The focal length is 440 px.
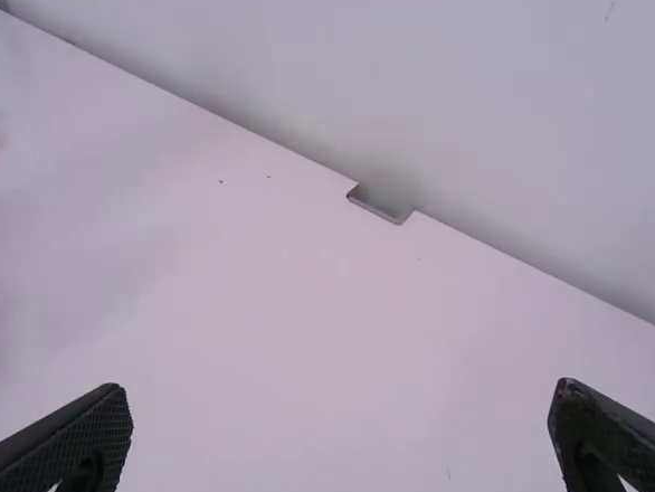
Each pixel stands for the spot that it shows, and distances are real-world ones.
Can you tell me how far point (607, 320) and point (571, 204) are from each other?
100 millimetres

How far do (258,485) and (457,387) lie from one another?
0.479 feet

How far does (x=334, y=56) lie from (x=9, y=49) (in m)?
0.50

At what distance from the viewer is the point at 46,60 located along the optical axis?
602mm

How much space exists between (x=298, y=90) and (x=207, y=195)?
5.82 inches

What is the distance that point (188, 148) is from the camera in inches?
18.93

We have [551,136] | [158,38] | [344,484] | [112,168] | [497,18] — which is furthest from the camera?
[158,38]

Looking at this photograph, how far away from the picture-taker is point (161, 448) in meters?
0.26

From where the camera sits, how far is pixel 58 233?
0.38m

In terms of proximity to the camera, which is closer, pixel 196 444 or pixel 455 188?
pixel 196 444

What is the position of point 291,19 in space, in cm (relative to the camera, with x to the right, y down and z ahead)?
(-3.5, -21.7, 41.9)

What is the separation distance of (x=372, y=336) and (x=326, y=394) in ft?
0.19

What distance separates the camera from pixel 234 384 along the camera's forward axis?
0.29 m

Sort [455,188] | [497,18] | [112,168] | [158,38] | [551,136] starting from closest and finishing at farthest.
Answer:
[497,18] → [551,136] → [455,188] → [112,168] → [158,38]

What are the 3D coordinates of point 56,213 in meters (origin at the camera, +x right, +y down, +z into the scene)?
(-0.245, -0.030, 0.397)

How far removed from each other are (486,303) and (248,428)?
0.687ft

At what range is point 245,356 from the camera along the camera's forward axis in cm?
31.0

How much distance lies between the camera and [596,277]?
0.38m

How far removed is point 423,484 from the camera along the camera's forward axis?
0.26 m

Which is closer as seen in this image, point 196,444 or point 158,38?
point 196,444

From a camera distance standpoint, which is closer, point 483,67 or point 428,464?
point 428,464

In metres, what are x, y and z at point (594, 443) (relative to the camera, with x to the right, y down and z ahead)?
(0.048, 0.036, 0.078)

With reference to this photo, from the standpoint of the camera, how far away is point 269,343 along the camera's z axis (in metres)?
0.32
